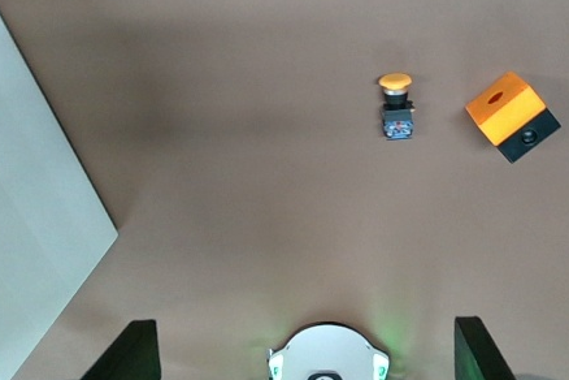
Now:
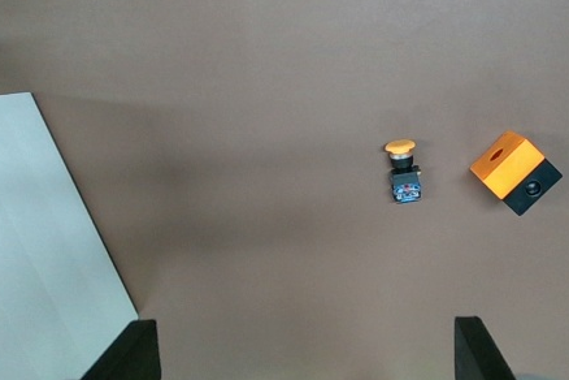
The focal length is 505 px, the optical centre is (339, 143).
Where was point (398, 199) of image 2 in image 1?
[388, 136]
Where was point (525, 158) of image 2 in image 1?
[525, 106]
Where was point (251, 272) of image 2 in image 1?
[232, 196]
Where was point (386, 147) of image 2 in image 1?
[380, 81]
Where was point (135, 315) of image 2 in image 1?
[115, 234]
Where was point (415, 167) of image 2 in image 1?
[408, 103]
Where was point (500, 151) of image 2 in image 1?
[500, 94]
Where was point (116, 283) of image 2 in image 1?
[93, 199]
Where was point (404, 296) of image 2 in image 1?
[385, 227]
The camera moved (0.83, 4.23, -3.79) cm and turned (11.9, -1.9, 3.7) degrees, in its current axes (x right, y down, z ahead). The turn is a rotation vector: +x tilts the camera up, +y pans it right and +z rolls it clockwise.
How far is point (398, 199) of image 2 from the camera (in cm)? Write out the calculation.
In image 1: (388, 136)
Lens distortion: small
Without the rotation = (388, 136) rotated by (-11.9, 1.9, -3.7) degrees = (409, 238)
Disparity in y = 238 − 199 = 39 px
Pixels from centre = 238 − 143 = 95 px
Depth = (focal length × move down − pixels from centre × move ahead) / disparity = (505 × 4.23 − 95 × (-3.79)) / 39 = (2136.15 − (-360.05)) / 39 = 2496.2 / 39 = 64.0 cm
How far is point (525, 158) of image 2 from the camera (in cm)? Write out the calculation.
In image 1: (525, 106)
Lens distortion: small
Without the rotation = (525, 106) rotated by (-11.9, 1.9, -3.7) degrees = (546, 199)
Disparity in y = 199 − 158 = 41 px
Pixels from centre = 199 − 143 = 56 px
Depth = (focal length × move down − pixels from centre × move ahead) / disparity = (505 × 4.23 − 56 × (-3.79)) / 41 = (2136.15 − (-212.24)) / 41 = 2348.39 / 41 = 57.3 cm
